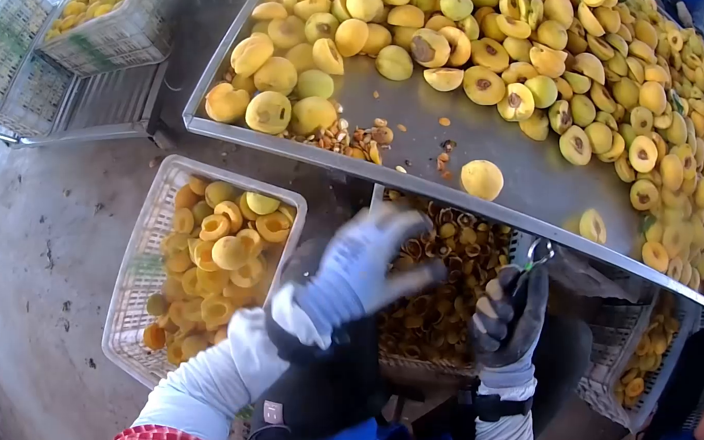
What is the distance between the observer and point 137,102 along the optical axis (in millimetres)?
766

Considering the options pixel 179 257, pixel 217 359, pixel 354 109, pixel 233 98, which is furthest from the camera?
pixel 179 257

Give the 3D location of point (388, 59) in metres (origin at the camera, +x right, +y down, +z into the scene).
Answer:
(0.069, -0.265, 0.483)

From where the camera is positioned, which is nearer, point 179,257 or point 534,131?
point 534,131

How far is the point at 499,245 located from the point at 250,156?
715mm

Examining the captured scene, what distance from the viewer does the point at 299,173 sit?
35.69 inches

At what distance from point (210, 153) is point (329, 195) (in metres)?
0.392

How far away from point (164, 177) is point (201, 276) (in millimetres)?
247

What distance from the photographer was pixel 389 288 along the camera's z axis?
304mm

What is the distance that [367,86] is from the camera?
1.681 ft

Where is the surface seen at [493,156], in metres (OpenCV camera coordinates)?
(0.239, -0.100, 0.485)

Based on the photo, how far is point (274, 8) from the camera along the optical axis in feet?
1.551

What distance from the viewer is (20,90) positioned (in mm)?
577

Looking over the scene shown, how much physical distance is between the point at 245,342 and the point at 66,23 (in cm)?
119.1

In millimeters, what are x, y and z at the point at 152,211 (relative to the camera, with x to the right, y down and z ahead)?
(-452, -14, 621)

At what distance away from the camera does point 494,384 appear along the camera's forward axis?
12.03 inches

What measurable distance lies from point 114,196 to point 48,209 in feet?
1.604

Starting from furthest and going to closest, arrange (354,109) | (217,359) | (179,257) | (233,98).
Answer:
(179,257) > (354,109) > (233,98) > (217,359)

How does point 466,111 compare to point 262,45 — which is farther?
point 466,111

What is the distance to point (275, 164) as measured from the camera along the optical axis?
0.887m

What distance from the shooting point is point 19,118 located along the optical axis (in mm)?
617

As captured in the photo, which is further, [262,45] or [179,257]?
[179,257]

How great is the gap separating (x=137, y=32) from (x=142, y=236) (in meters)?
0.611
